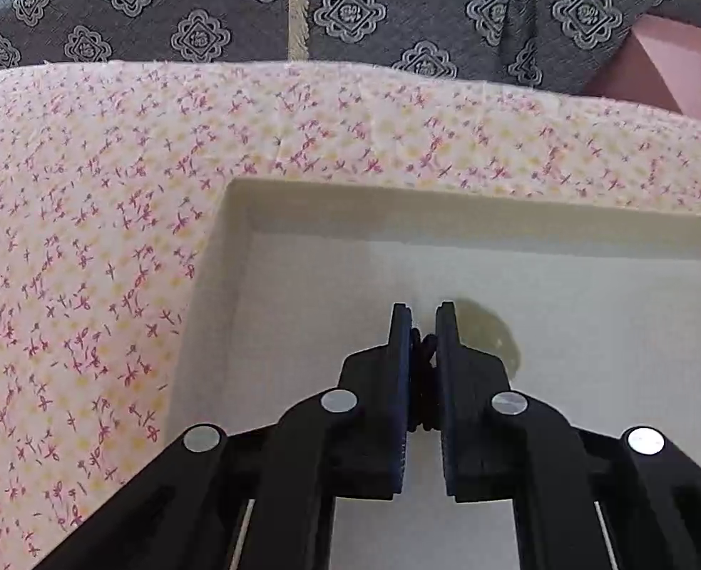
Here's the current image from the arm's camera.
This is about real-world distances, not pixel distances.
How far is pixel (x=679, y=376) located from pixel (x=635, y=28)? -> 0.436 meters
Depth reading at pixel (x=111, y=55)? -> 0.461 meters
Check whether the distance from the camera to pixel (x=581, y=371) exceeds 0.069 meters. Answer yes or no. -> yes
